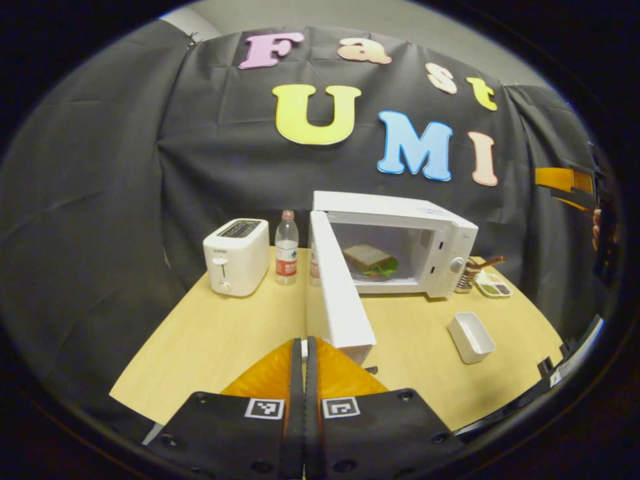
Report the depth value at the surface at (x=481, y=220). Answer in a sentence.
=> From the lens, the surface at (x=481, y=220) is about 33.3 inches away.
Distance, the surface at (x=443, y=341) to the surface at (x=313, y=109)? Answer in a sentence.
=> The segment joining the surface at (x=443, y=341) and the surface at (x=313, y=109) has a length of 38.2 inches.
From the camera's viewpoint, is the surface at (x=443, y=341) closer in than the surface at (x=382, y=167)?
=> Yep.
Depth ordering question: the surface at (x=219, y=361) in front of the surface at (x=409, y=297) relative to the camera?
=> Yep.
I'd like the distance from the camera to the surface at (x=313, y=109). Answer in a sentence.
=> From the lens, the surface at (x=313, y=109) is about 27.3 inches away.
From the camera, how far is the surface at (x=256, y=98)? Answer in a sentence.
=> In camera coordinates, the surface at (x=256, y=98) has a depth of 25.2 inches.
